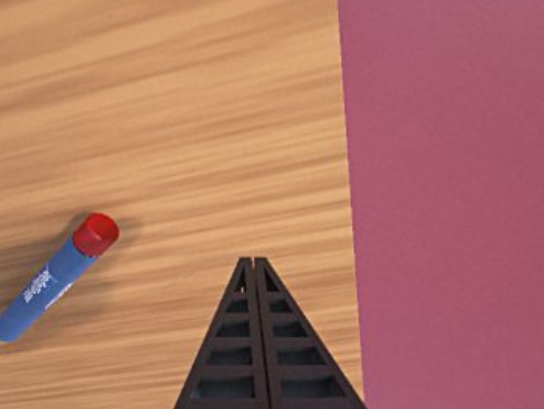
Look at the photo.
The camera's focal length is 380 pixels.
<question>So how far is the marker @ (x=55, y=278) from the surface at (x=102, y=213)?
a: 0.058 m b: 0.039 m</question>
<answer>b</answer>
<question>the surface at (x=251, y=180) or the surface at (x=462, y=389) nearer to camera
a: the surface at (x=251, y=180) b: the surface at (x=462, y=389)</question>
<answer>a</answer>
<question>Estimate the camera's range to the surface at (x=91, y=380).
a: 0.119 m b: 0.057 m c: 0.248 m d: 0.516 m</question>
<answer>c</answer>
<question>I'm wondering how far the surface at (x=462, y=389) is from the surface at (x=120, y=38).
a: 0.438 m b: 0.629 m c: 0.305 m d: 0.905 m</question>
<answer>c</answer>
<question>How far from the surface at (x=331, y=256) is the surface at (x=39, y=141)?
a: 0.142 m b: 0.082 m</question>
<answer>a</answer>
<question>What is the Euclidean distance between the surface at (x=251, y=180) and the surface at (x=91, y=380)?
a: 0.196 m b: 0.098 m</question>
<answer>a</answer>
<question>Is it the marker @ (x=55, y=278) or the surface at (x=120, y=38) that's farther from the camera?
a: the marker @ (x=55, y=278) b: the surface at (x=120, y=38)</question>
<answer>a</answer>
